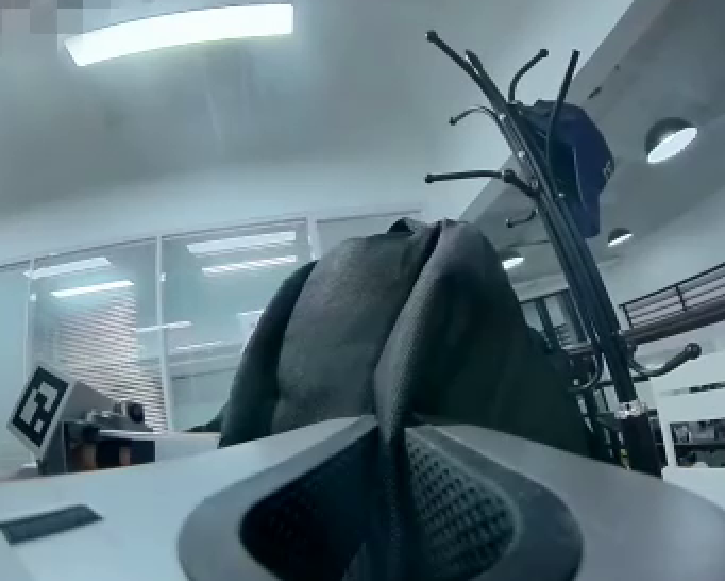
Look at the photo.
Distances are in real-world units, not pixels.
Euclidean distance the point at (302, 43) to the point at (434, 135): 4.1 ft
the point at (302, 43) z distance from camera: 6.1 ft
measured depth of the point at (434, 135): 8.0 ft
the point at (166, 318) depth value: 6.5 ft
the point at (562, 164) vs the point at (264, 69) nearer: the point at (562, 164)
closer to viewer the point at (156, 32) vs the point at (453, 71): the point at (156, 32)
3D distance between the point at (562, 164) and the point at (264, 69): 7.4 ft
